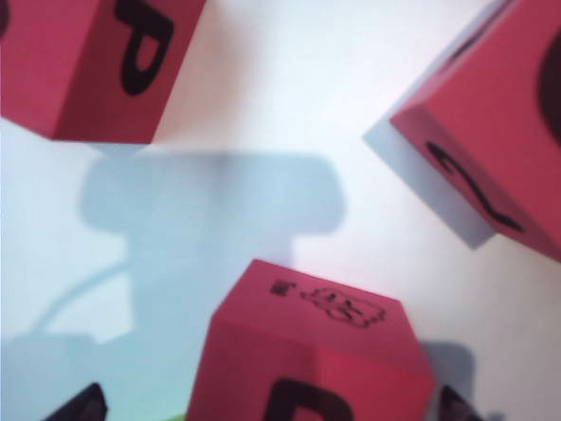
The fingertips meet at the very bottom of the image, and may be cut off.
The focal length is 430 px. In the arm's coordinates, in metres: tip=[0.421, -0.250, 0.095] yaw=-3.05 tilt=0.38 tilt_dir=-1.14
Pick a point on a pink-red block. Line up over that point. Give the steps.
Pink-red block: at (315, 367)
Spot straight below the gripper: (269, 399)
Offset right in the image ~ 0.010 m
Offset up in the image ~ 0.008 m
Image right, in the arm's axes = (cos(yaw), sin(yaw)) = (cos(-3.05), sin(-3.05)) = (-0.996, -0.091)
Image up, in the arm's axes = (-sin(yaw), cos(yaw)) = (0.091, -0.996)
Move = offset right * image right + offset up * image up = 0.010 * (-0.996, -0.091) + 0.008 * (0.091, -0.996) = (-0.009, -0.009) m
New position = tip + move = (0.421, -0.250) + (-0.009, -0.009) = (0.412, -0.259) m
Distance to move = sqrt((-0.009)**2 + (-0.009)**2) = 0.013 m
Lined up to begin with (within 0.02 m)? 0.013 < 0.02, so yes
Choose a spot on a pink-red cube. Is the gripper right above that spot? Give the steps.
Pink-red cube: at (91, 65)
Spot straight below the gripper: (269, 399)
Offset right in the image ~ -0.039 m
Offset up in the image ~ 0.071 m
Image right, in the arm's axes = (cos(yaw), sin(yaw)) = (cos(-3.05), sin(-3.05)) = (-0.996, -0.091)
Image up, in the arm's axes = (-sin(yaw), cos(yaw)) = (0.091, -0.996)
Move = offset right * image right + offset up * image up = -0.039 * (-0.996, -0.091) + 0.071 * (0.091, -0.996) = (0.045, -0.067) m
New position = tip + move = (0.421, -0.250) + (0.045, -0.067) = (0.466, -0.317) m
Distance to move = sqrt(0.045**2 + (-0.067)**2) = 0.081 m
Lined up (within 0.02 m)? 0.081 >= 0.02, so no
